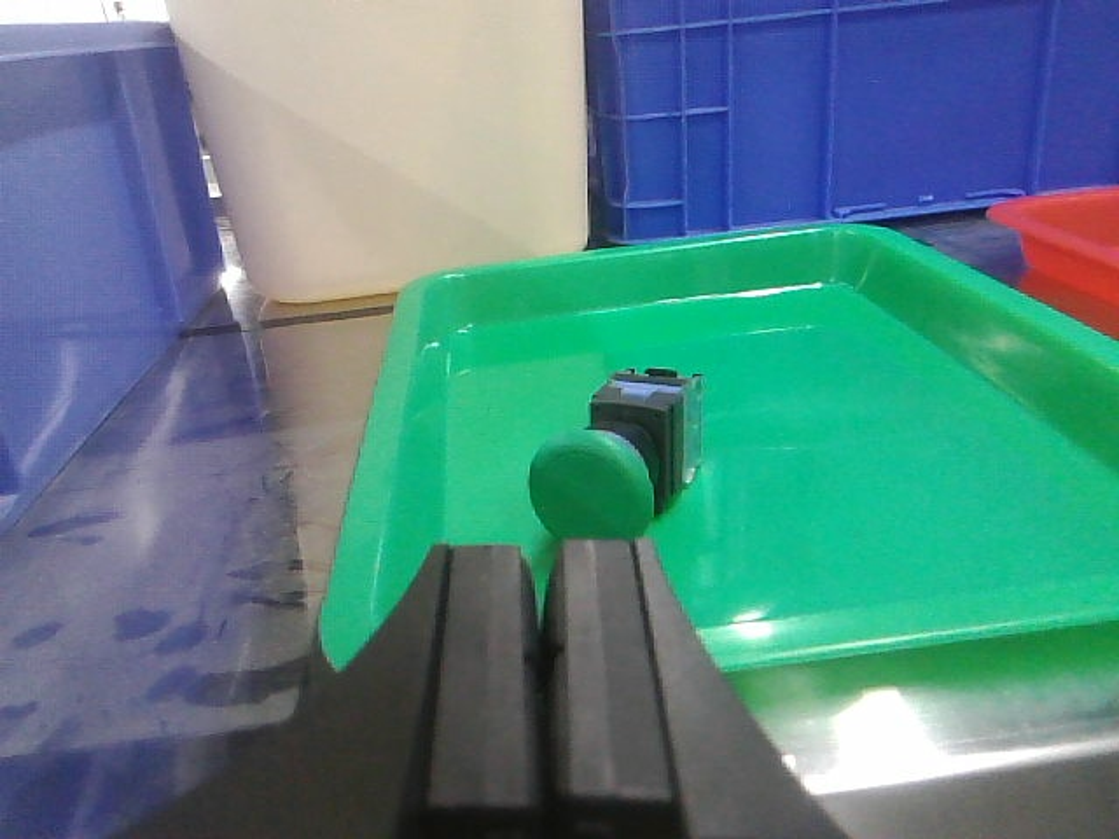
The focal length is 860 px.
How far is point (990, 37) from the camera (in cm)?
53.8
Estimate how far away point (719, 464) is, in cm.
30.9
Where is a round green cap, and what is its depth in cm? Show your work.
Position in the image: (588, 479)
Opposite edges: (530, 484), (651, 484)
Size in the image = 651 - 530 = 121 px
True size: about 3.6 cm
Depth = focal length * true size / size in the image = 860 * 3.6 / 121 = 25.6 cm
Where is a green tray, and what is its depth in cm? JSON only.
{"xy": [906, 485], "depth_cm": 28.3}
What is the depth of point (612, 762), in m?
0.070
